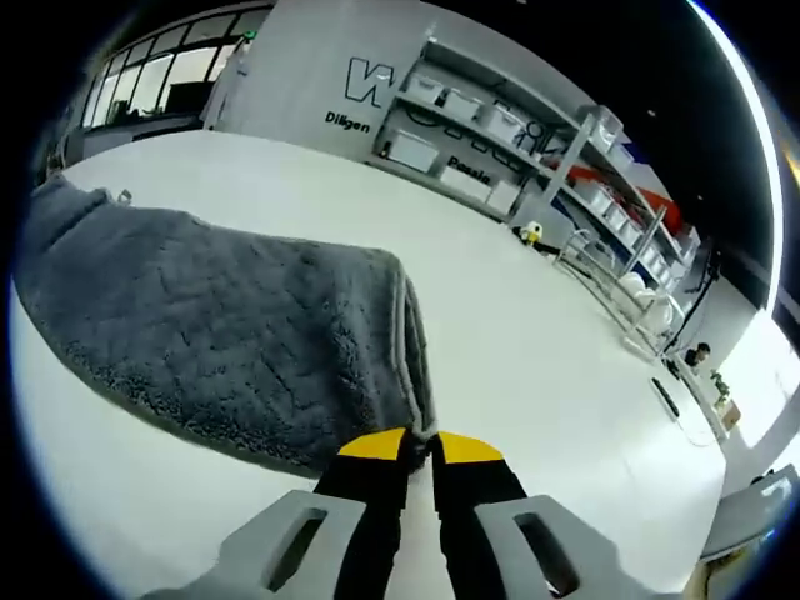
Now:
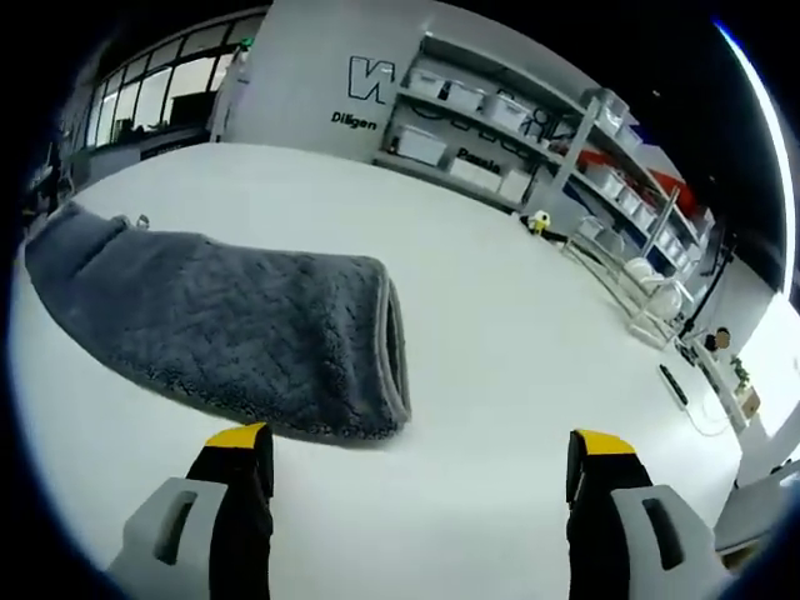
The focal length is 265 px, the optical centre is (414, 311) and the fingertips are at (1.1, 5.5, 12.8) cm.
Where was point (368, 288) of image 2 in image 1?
[383, 286]
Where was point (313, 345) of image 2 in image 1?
[326, 356]
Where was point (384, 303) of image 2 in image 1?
[400, 304]
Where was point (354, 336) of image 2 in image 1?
[370, 345]
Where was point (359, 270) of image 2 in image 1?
[372, 264]
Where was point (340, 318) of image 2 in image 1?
[355, 320]
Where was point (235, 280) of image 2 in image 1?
[224, 267]
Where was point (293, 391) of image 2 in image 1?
[300, 416]
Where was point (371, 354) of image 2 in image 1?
[390, 370]
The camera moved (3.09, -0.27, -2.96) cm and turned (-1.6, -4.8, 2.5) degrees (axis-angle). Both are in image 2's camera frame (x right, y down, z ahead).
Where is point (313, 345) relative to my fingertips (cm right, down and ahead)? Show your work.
Same point in image 1: (326, 356)
Lens distortion: too large to triangulate
Depth: about 16.1 cm
Right of the camera: about -6.6 cm
Down from the camera: about 2.2 cm
Offset = (right, down, depth) - fingertips = (-6.6, 2.2, 16.1) - (1.1, 5.5, 12.8) = (-7.7, -3.3, 3.3) cm
If I closed now, would that point be between the fingertips? no
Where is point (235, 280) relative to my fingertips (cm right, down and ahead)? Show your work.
Same point in image 1: (224, 267)
Lens distortion: noticeable, but triangulation still works here
With the camera's turn undone = (224, 267) rotated by (1.6, 4.8, -2.5) degrees = (253, 269)
Parallax in x = 253 - 235 = 18 px
Pixels from centre = 253 - 414 = -161 px
Depth = (focal length * move right - pixels from centre * move ahead) / parallax = (265 * 3.09 - (-161) * (-2.96)) / 18 = (818.85 - 476.56) / 18 = 342.29 / 18 = 19.0 cm
Right of the camera: about -15.5 cm
Down from the camera: about -2.7 cm
Offset = (right, down, depth) - fingertips = (-15.5, -2.7, 19.0) - (1.1, 5.5, 12.8) = (-16.6, -8.2, 6.2) cm
If I closed now, would that point be between the fingertips? no
